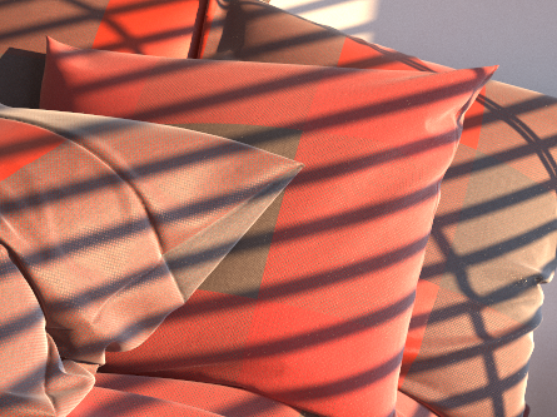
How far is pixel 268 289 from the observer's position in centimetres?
149

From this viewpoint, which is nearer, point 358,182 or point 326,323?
point 326,323

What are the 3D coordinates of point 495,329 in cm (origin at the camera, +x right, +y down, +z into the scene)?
(33, 19, 176)

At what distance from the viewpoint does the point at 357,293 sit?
1.50m

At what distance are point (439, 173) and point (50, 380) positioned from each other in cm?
66

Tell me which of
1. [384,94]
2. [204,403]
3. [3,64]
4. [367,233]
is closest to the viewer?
[204,403]

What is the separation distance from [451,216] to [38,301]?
726mm

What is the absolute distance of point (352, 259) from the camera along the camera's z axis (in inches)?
59.8

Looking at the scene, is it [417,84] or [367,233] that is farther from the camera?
[417,84]

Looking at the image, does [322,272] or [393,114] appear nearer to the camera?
[322,272]

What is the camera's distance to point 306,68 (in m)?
1.73

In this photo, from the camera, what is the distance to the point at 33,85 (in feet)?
6.29

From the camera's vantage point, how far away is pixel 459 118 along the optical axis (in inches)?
67.9

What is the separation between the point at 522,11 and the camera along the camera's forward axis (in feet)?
7.03

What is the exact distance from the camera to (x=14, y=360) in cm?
123

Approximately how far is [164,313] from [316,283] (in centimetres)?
21

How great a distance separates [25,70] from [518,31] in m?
0.92

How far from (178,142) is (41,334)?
13.4 inches

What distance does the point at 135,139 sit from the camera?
1476 millimetres

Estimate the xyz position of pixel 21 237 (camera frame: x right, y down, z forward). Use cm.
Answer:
(-31, 3, 131)

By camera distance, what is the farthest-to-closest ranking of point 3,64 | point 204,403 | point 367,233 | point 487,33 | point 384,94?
1. point 487,33
2. point 3,64
3. point 384,94
4. point 367,233
5. point 204,403

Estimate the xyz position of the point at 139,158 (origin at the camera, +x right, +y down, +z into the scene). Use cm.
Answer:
(-18, -7, 145)

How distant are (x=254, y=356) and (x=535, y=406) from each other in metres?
0.99
